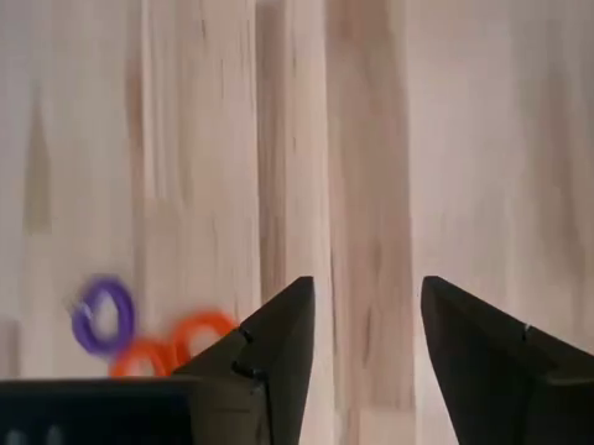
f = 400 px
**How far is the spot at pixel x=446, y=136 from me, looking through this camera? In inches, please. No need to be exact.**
7in

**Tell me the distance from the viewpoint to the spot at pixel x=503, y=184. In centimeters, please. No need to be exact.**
18cm

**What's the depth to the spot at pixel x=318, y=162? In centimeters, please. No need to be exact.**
22cm

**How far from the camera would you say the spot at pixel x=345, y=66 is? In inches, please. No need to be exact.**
8in

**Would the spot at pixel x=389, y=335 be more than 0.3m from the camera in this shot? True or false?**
False

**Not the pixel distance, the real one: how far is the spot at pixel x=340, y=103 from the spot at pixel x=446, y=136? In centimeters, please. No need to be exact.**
6cm

